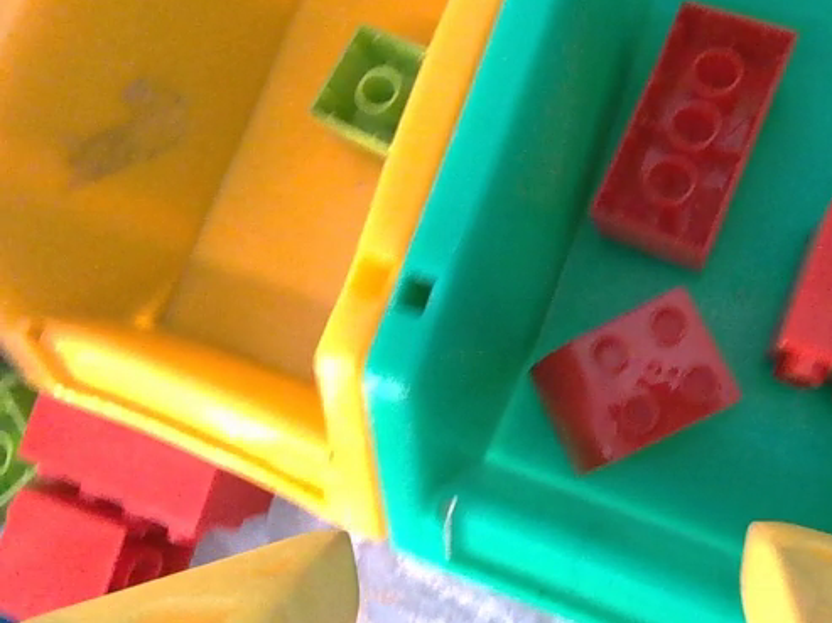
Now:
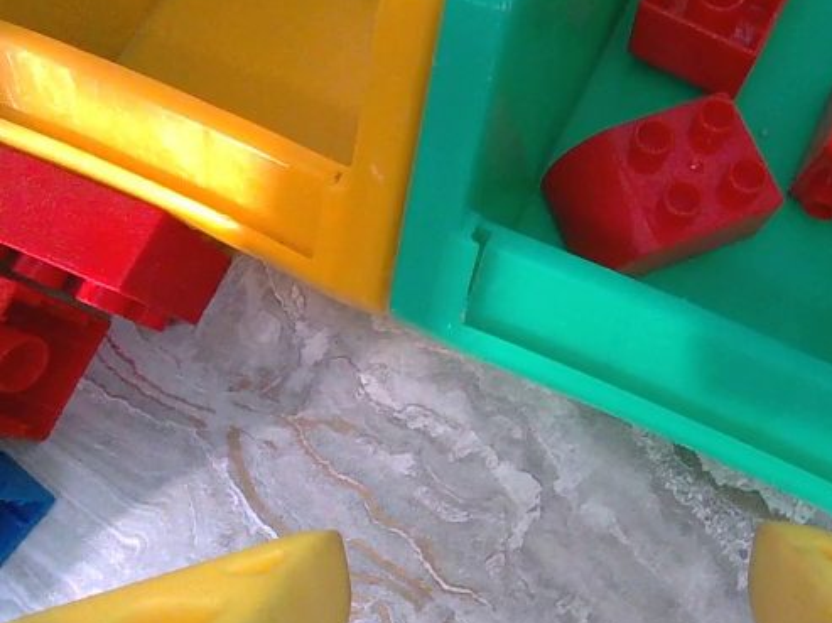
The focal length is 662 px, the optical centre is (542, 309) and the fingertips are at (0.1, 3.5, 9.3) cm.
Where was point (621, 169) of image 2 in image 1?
[585, 384]
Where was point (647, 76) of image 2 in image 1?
[619, 254]
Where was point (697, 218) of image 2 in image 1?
[660, 421]
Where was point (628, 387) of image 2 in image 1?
[590, 609]
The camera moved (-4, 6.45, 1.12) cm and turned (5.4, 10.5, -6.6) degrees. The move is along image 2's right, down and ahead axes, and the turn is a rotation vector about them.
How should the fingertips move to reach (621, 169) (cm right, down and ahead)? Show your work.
Match in image 1: (585, 384)
Lens distortion: small
Corrected for the turn = (585, 384) rotated by (-5.4, -10.5, 6.6) degrees = (450, 446)
Disparity in y = 446 - 169 = 277 px
Pixels from centre = 446 - 309 = 137 px
Depth = (focal length · move down - pixels from centre · move ahead) / disparity = (662 · 6.45 - 137 · 1.12) / 277 = (4269.9 - 153.44) / 277 = 4116.46 / 277 = 14.9 cm
Right of the camera = (x - centre x) · depth / focal length = (621 - 542) · 14.9 / 662 = 1.8 cm
Down from the camera = (y - centre y) · depth / focal length = (169 - 309) · 14.9 / 662 = -3.2 cm
From the fingertips = (right, down, depth) - fingertips = (1.8, -3.2, 14.9) - (0.1, 3.5, 9.3) = (1.7, -6.7, 5.6) cm
Would closing now pinch that exact spot? no
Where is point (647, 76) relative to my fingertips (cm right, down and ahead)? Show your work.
Match in image 1: (619, 254)
Lens distortion: small
Corrected for the turn = (619, 254) rotated by (-5.4, -10.5, 6.6) degrees = (500, 319)
Disparity in y = 319 - 76 = 243 px
Pixels from centre = 319 - 309 = 10 px
Depth = (focal length · move down - pixels from centre · move ahead) / disparity = (662 · 6.45 - 10 · 1.12) / 243 = (4269.9 - 11.2) / 243 = 4258.7 / 243 = 17.5 cm
Right of the camera = (x - centre x) · depth / focal length = (647 - 542) · 17.5 / 662 = 2.8 cm
Down from the camera = (y - centre y) · depth / focal length = (76 - 309) · 17.5 / 662 = -6.2 cm
From the fingertips = (right, down, depth) - fingertips = (2.8, -6.2, 17.5) - (0.1, 3.5, 9.3) = (2.7, -9.7, 8.2) cm
Would closing now pinch that exact spot? no
